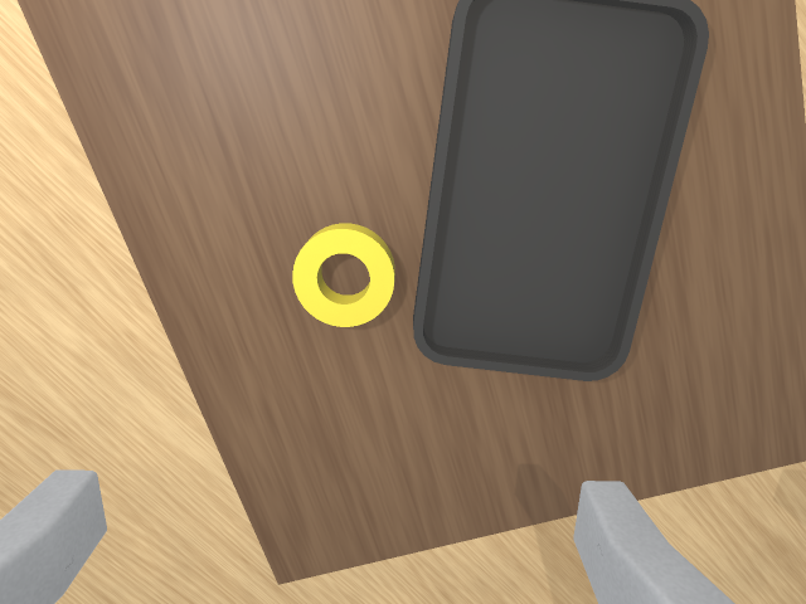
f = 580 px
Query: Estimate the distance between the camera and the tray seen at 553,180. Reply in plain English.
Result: The tray seen at 553,180 sits 34.8 cm from the camera.
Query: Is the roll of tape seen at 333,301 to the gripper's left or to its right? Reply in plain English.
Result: With the gripper as reference, the roll of tape seen at 333,301 sits to the left.
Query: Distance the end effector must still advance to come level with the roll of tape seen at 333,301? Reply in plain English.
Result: Ignoring sideways offset, the roll of tape seen at 333,301 is ahead of the fingertips along the approach axis by 24.3 cm.
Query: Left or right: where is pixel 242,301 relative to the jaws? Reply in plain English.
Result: Horizontally, pixel 242,301 is offset from the gripper to the left.
